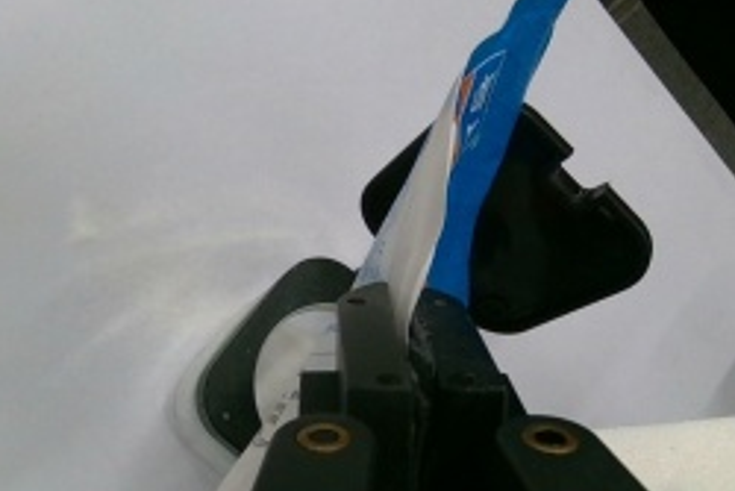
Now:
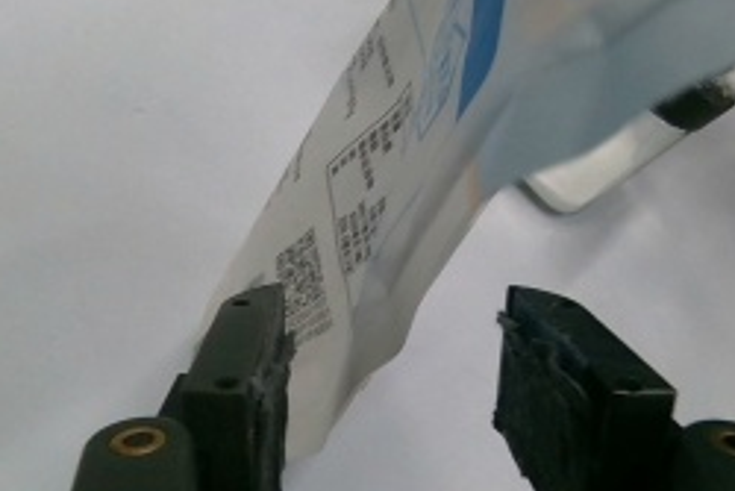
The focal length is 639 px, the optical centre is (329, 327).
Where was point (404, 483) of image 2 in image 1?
out of view
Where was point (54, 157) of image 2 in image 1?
out of view
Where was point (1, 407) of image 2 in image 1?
out of view
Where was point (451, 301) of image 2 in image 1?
out of view
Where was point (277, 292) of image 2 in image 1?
on the gripper
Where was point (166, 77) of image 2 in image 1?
out of view
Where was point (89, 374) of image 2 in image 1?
out of view
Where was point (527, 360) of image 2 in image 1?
on the gripper
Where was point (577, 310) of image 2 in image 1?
on the gripper
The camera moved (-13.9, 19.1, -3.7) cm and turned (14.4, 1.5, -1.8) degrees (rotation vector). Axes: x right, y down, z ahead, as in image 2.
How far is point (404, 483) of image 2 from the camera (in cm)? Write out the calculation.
Match in image 1: out of view, so can't triangulate
Depth: about 20.1 cm
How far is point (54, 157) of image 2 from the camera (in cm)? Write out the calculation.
Match in image 1: out of view, so can't triangulate
Depth: about 19.8 cm
